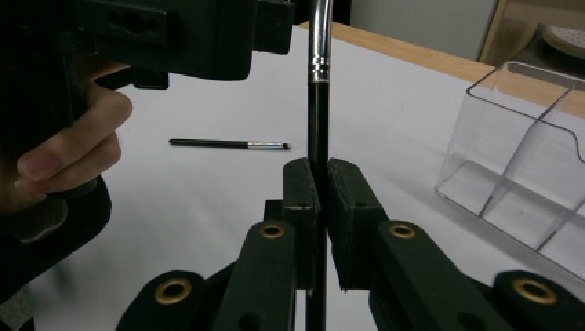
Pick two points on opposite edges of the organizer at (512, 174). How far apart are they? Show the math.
True size ~ 12.7 cm
Opposite edges: (510, 62), (510, 235)
Size in pixels = 235 - 62 = 173 px
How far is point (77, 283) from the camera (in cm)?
23.7
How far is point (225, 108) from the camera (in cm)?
40.1
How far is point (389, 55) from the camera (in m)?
0.49
